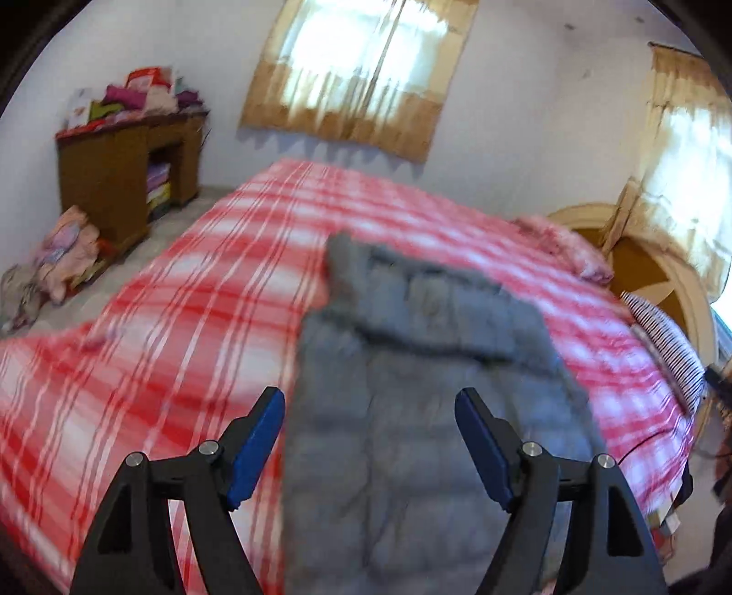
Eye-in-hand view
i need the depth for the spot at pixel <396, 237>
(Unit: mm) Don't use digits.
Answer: six hundred ninety-eight millimetres
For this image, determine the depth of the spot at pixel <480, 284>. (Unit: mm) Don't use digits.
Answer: five hundred fifty-three millimetres
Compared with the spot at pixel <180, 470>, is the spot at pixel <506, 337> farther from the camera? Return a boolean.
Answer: true
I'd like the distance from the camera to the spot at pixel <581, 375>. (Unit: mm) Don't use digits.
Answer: four hundred thirty-five millimetres
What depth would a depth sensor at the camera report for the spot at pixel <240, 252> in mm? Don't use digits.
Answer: four hundred thirty-seven millimetres
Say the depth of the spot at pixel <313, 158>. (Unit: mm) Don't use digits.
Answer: two thousand thirty-one millimetres
